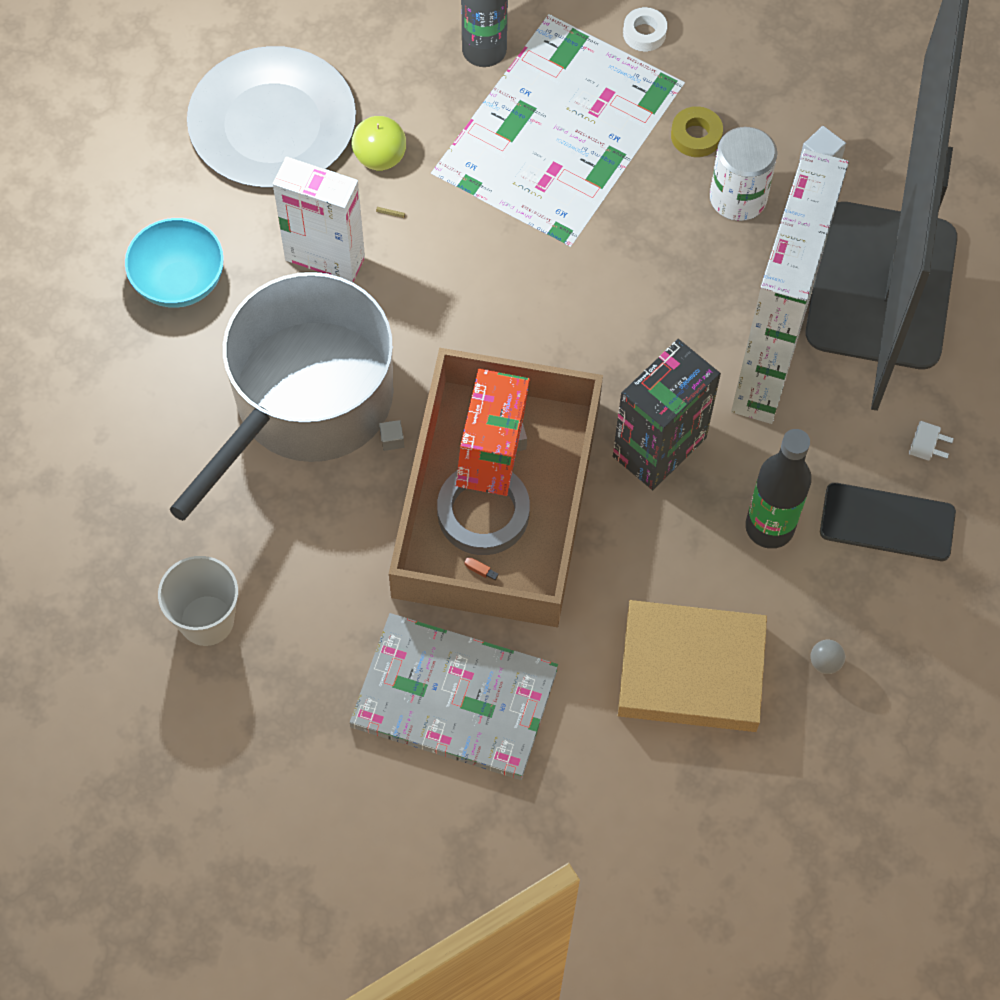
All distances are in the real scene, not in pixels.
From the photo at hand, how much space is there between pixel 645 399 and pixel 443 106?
596 mm

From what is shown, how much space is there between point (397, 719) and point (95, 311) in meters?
0.667

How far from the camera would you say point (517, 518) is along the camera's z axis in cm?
251.5

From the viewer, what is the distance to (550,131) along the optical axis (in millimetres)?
2774

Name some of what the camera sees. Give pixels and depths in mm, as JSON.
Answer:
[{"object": "block", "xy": [391, 435], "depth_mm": 2560}, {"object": "plate", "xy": [270, 113], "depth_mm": 2777}]

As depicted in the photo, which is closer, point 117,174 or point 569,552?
point 569,552

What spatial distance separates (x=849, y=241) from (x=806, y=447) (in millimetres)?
469

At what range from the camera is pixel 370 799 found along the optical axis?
94.45 inches

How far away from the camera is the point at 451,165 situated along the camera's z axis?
2.751 meters

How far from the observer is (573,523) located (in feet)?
8.073

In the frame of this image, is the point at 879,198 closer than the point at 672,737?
No

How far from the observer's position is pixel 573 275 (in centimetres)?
268.5

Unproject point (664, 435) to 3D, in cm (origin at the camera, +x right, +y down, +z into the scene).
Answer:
(18.8, -7.4, 242.9)

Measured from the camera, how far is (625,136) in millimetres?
2772

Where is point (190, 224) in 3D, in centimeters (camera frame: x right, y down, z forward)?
(-38.8, -34.5, 266.1)

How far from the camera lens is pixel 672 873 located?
2367 millimetres

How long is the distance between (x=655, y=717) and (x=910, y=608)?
0.337 m
